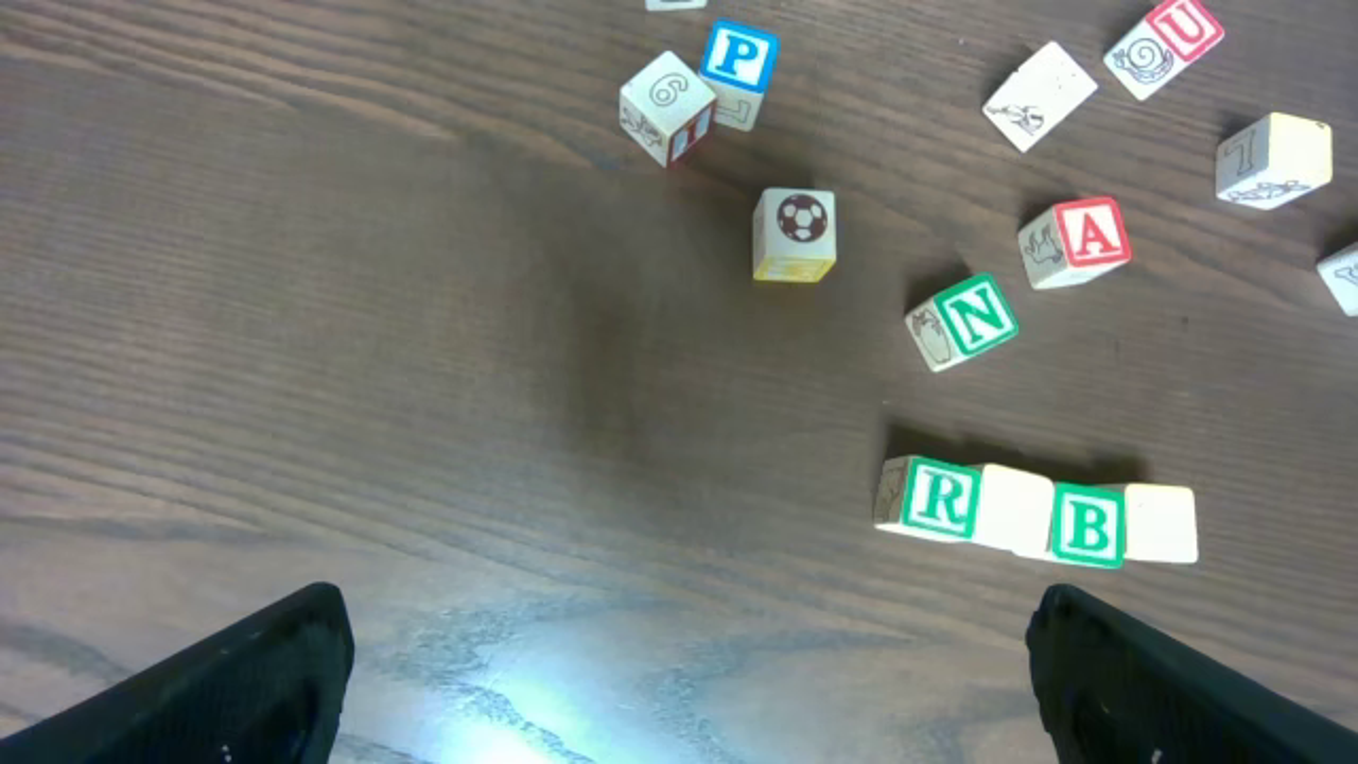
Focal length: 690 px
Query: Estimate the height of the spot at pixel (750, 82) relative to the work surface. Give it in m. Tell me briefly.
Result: Its height is 0.030 m.
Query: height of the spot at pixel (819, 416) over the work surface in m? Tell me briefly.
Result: It's 0.000 m up.
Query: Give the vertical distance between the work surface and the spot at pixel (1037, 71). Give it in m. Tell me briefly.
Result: Its height is 0.030 m.
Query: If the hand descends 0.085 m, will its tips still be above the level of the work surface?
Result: Yes.
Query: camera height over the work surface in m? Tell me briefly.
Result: It's 0.292 m up.
